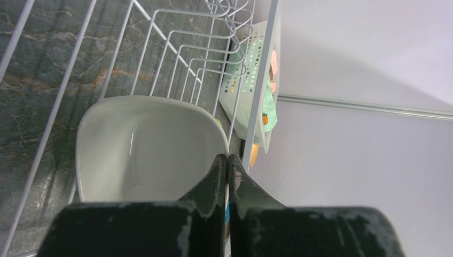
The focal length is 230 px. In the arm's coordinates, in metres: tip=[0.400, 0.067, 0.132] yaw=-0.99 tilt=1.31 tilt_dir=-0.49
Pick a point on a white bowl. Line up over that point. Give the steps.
White bowl: pixel (151, 139)
Where the gripper would land: (118, 142)
Error right in the image ≈ 0.012 m
Error up in the image ≈ -0.001 m
Image right, in the arm's axes = (cos(yaw), sin(yaw)) = (cos(-0.99), sin(-0.99)) = (0.549, -0.836)
Image up, in the arm's axes = (-sin(yaw), cos(yaw)) = (0.836, 0.549)
Move = error right × image right + error up × image up = 0.012 × (0.549, -0.836) + (-0.001) × (0.836, 0.549) = (0.006, -0.011) m
Goal = tip + move = (0.400, 0.067) + (0.006, -0.011) = (0.406, 0.056) m
Distance to move = √(0.006² + (-0.011)²) = 0.013 m
Already lined up (within 0.02 m)? 0.013 < 0.02, so yes
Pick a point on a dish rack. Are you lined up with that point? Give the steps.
Dish rack: pixel (175, 53)
Where the gripper would land: (118, 142)
Error right in the image ≈ 0.167 m
Error up in the image ≈ 0.048 m
Image right, in the arm's axes = (cos(yaw), sin(yaw)) = (cos(-0.99), sin(-0.99)) = (0.549, -0.836)
Image up, in the arm's axes = (-sin(yaw), cos(yaw)) = (0.836, 0.549)
Move = error right × image right + error up × image up = 0.167 × (0.549, -0.836) + 0.048 × (0.836, 0.549) = (0.132, -0.113) m
Goal = tip + move = (0.400, 0.067) + (0.132, -0.113) = (0.532, -0.046) m
Distance to move = √(0.132² + (-0.113)²) = 0.174 m
Lined up (within 0.02 m)? 0.174 ≥ 0.02, so no
